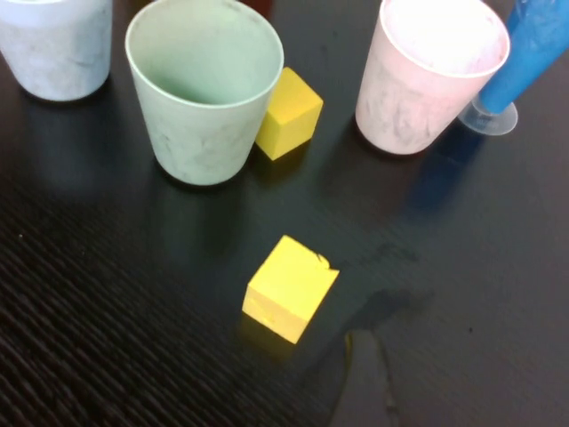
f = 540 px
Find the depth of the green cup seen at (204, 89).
approx. 35.0 cm
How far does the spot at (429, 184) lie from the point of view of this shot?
approx. 38.0 cm
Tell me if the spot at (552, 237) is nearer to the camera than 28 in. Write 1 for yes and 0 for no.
1
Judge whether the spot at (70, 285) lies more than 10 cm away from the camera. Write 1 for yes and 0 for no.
1
